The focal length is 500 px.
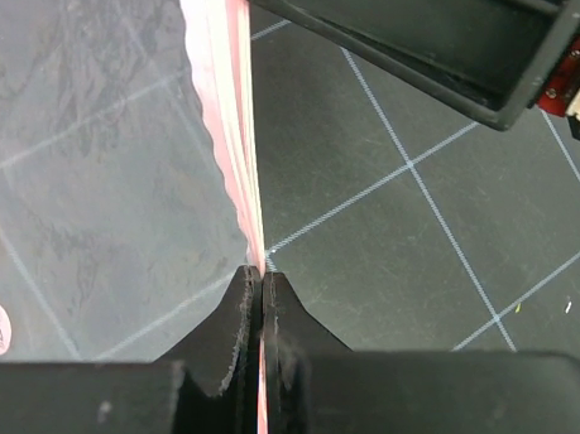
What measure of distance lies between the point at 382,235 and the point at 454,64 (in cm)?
18.1

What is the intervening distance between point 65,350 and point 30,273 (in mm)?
42

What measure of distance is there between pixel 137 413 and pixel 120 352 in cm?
23.4

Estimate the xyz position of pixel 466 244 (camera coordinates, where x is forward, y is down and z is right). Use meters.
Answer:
(0.305, 0.017, 0.107)

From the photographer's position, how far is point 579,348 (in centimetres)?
31.9

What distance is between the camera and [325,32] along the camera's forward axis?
5.02 inches

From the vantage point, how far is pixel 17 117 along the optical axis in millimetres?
244

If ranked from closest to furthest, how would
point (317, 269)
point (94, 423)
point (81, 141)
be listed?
point (94, 423) < point (81, 141) < point (317, 269)

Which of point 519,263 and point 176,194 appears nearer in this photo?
point 176,194

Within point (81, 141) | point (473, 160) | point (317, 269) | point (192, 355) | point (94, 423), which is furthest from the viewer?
point (473, 160)

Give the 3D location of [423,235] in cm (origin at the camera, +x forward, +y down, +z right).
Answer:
(29.8, 1.1, 7.9)

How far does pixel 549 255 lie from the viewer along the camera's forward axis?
1.049 ft

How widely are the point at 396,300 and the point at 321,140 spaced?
102mm

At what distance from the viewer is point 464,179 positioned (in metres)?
0.309

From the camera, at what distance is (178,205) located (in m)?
0.261

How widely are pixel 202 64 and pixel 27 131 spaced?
9.8 cm

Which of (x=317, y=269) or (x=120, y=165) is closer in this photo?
(x=120, y=165)

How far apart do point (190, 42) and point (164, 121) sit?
4.7 centimetres

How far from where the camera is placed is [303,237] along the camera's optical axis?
27.8 centimetres

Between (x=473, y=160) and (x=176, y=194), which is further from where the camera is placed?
(x=473, y=160)

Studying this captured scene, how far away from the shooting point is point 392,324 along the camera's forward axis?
287 mm

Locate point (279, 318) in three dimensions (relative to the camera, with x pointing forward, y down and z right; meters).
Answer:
(0.105, 0.021, -0.002)

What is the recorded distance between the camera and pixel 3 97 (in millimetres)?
243
